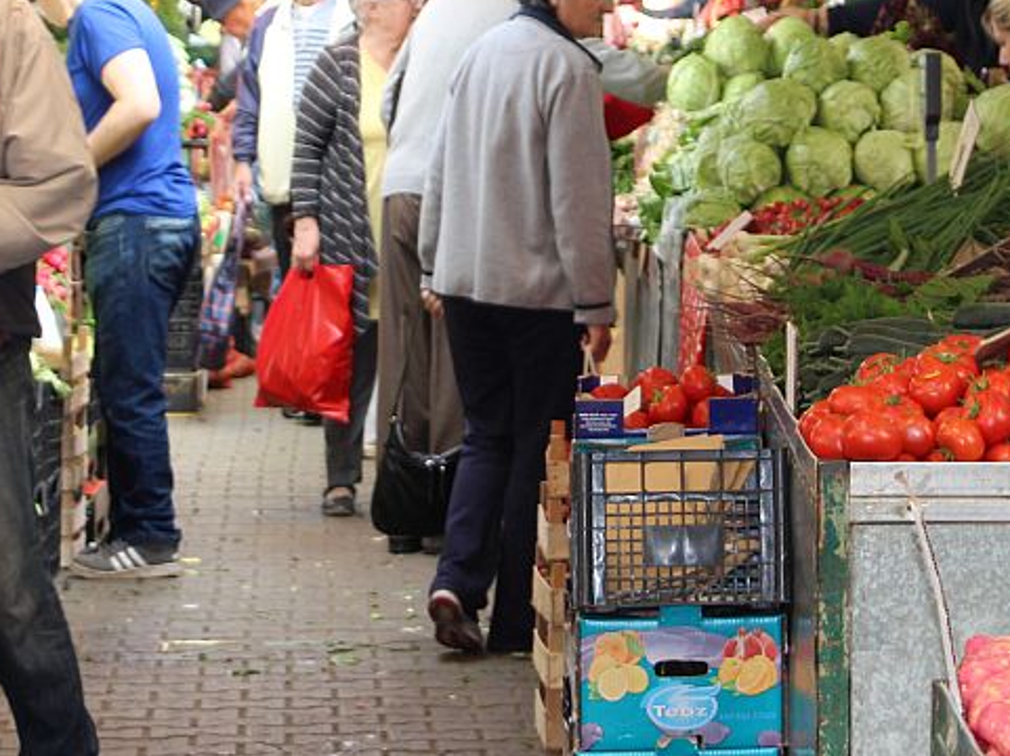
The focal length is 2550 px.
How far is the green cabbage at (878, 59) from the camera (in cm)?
818.8
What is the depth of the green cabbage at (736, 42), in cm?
893.0
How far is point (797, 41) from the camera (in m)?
8.914
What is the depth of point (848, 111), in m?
7.961
